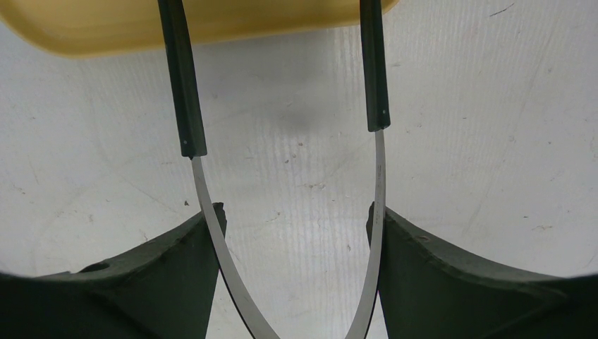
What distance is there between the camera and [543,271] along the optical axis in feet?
0.980

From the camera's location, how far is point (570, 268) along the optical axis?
0.975ft

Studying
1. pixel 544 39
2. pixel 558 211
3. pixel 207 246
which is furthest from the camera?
pixel 558 211

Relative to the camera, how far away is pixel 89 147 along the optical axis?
0.209 m

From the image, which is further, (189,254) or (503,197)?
(503,197)

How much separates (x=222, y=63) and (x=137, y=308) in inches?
6.07

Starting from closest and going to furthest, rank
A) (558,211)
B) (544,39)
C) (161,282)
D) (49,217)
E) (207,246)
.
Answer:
(161,282) < (207,246) < (544,39) < (49,217) < (558,211)

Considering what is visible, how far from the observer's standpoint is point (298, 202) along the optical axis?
0.791ft

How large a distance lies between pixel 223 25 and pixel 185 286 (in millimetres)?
142

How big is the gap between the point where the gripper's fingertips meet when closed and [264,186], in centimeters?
8.7

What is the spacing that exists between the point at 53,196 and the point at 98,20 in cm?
13.9

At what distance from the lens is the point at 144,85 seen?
0.190 m

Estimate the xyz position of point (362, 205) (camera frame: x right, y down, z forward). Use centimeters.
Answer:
(5.1, 2.7, 24.7)

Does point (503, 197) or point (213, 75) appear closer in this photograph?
point (213, 75)

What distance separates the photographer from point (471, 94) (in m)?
0.204

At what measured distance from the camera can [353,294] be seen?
11.86 inches

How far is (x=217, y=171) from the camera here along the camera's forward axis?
8.81 inches

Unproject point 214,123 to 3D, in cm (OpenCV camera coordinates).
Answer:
(-5.7, -3.3, 20.6)

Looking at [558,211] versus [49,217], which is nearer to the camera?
[49,217]

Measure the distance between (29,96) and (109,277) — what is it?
0.644 ft

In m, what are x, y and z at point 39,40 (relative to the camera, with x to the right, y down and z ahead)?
(-0.142, -0.072, 0.165)

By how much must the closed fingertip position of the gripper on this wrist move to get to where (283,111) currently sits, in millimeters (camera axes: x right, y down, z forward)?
(-10, -58, 54)

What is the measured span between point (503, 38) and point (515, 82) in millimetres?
33

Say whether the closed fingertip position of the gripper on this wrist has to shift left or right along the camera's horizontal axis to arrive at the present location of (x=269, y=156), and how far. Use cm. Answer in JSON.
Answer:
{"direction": "left", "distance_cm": 2.1}

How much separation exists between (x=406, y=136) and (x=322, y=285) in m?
0.163

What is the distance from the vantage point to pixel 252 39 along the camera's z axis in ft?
0.592

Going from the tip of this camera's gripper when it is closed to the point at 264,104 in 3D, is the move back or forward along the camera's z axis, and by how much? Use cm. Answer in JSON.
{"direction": "forward", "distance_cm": 5.1}
